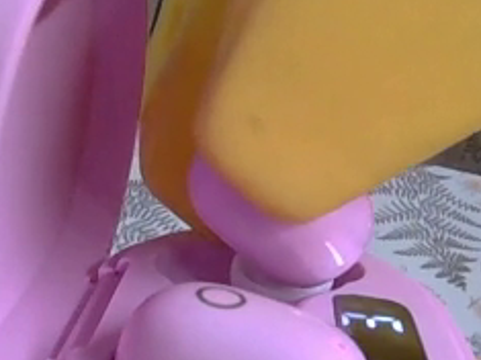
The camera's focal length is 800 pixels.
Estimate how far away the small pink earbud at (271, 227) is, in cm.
8.9
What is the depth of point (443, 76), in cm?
7.1
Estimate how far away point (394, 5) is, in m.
0.069
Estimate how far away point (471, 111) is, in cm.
7.2
